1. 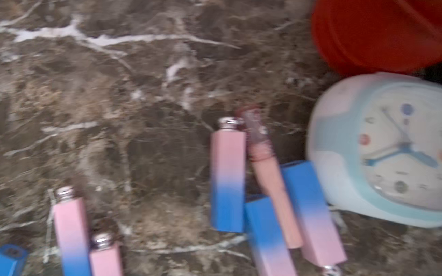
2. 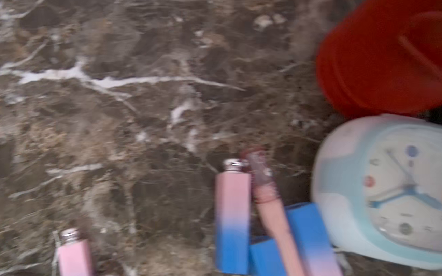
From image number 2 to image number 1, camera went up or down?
down
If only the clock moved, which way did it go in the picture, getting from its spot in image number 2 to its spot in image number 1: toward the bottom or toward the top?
toward the top
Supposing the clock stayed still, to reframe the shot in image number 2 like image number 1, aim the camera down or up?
down
